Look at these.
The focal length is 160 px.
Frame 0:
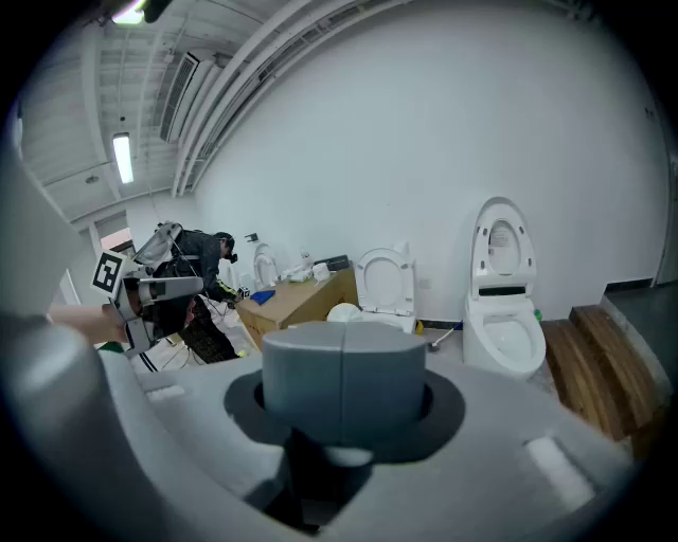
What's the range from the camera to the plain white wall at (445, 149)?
Around 29.1 inches
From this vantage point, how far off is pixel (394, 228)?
Around 43.1 inches
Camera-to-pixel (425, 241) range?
Around 40.2 inches
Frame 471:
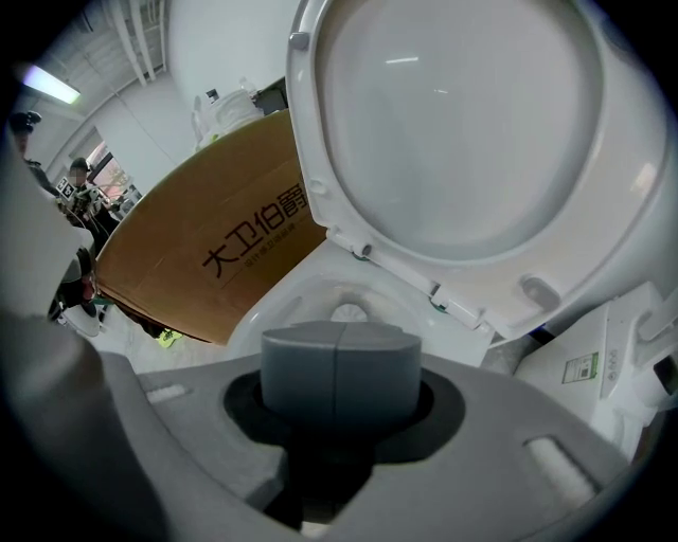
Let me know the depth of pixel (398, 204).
Around 7.0 inches
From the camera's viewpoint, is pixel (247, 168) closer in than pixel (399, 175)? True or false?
False
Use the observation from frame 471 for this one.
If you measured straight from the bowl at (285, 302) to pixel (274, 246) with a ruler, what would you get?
Around 9.1 inches
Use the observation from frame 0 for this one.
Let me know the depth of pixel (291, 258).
Around 69.5 inches
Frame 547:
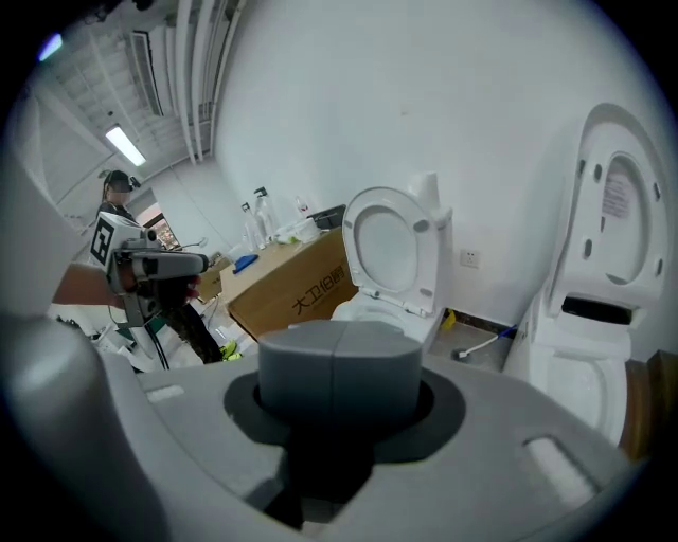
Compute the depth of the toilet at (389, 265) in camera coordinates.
Around 21.2 inches
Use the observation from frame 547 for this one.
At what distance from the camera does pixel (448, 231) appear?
Around 16.2 inches
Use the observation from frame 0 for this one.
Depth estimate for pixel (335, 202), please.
Around 49.2 inches
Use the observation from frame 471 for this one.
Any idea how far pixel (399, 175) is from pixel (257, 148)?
Around 13.6 inches
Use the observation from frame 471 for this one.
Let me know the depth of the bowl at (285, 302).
Around 12.0 inches
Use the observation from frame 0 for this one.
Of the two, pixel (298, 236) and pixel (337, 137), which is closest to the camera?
Pixel (337, 137)
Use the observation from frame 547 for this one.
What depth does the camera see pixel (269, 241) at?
Around 42.5 inches
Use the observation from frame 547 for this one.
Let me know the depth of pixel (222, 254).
Around 119.5 inches
